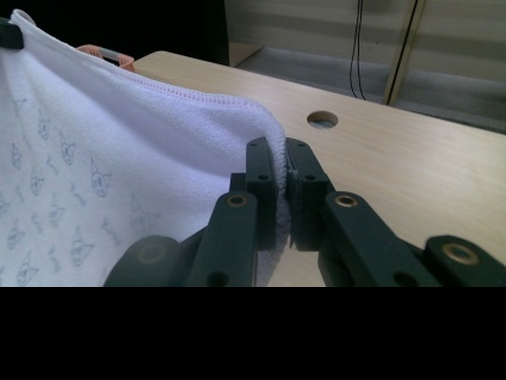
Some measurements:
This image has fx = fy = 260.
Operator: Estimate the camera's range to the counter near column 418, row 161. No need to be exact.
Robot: That's 334 mm.
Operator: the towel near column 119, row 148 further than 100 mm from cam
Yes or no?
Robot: Yes
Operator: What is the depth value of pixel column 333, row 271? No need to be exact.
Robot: About 69 mm.
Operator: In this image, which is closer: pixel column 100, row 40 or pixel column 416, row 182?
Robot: Pixel column 416, row 182 is closer to the camera.
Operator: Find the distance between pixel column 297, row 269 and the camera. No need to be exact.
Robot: Maybe 251 mm.
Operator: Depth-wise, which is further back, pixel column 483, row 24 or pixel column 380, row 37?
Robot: Looks like pixel column 380, row 37.
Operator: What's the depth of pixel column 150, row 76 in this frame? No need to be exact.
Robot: I'd say 619 mm.
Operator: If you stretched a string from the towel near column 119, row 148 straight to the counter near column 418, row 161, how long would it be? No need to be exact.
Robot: About 345 mm, straight-line.
